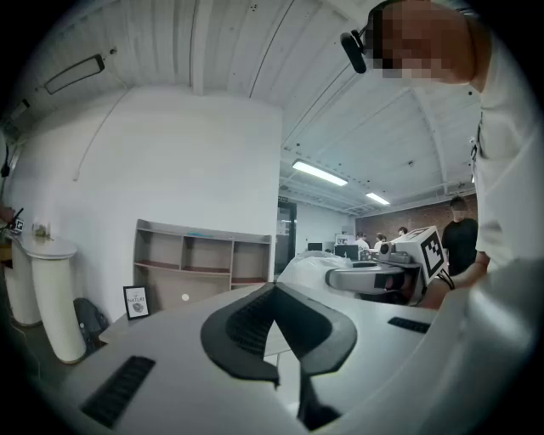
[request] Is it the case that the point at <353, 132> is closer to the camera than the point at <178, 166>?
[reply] no
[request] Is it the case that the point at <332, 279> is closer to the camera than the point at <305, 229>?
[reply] yes
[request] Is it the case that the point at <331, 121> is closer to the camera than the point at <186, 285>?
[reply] no
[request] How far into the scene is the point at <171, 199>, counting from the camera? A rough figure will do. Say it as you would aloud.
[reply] seventy-eight centimetres
